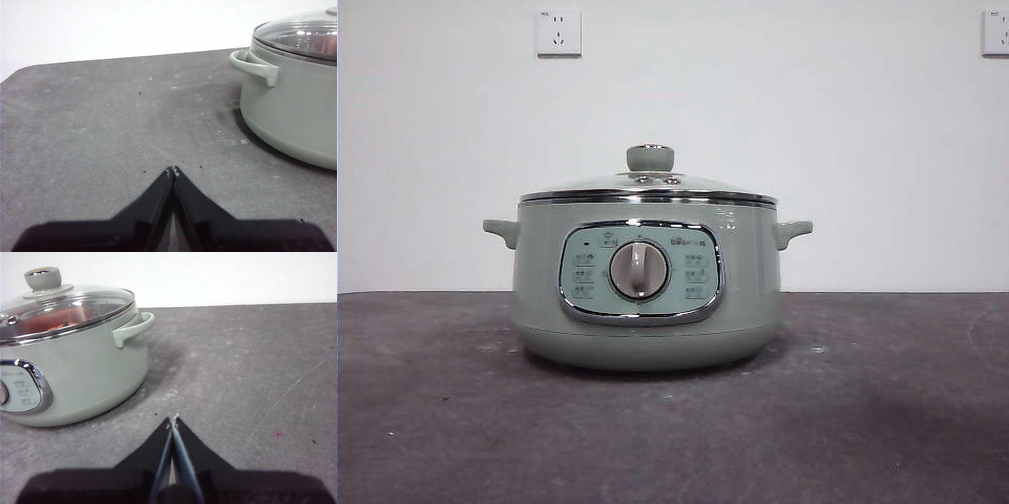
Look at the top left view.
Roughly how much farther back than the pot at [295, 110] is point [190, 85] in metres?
about 0.280 metres
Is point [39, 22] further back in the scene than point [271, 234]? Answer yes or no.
yes
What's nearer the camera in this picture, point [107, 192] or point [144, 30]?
point [107, 192]
